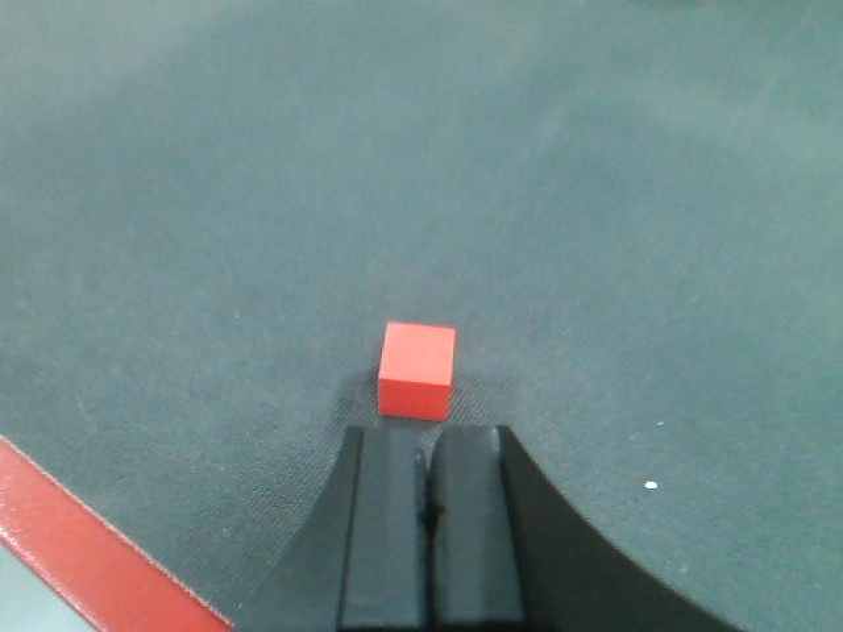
Looking at the picture, what's the actual width of the block near [416, 370] (centimetres)? Tell me briefly.
Answer: To fit around the block near [416, 370], the fingers should spread 3.4cm.
The block near [416, 370] — depth (centimetres)? Tell me briefly.
Answer: The depth of the block near [416, 370] is 30.3cm.
